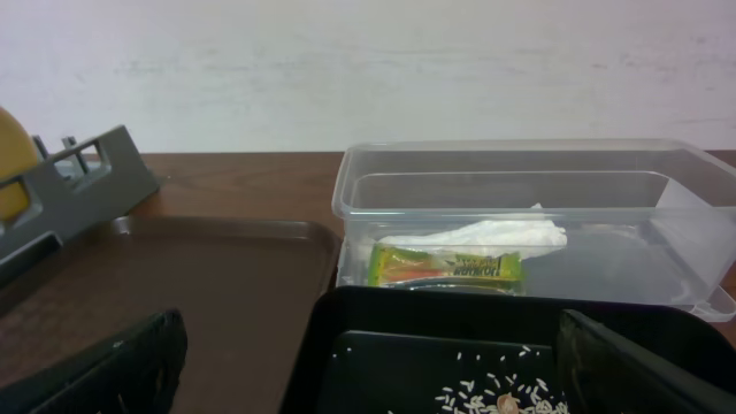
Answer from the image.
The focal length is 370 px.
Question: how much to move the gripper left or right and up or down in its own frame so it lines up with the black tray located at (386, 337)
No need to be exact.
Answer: Go 2 centimeters to the right and 15 centimeters down.

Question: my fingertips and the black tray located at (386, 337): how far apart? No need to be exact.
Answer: The gap is 21 centimeters.

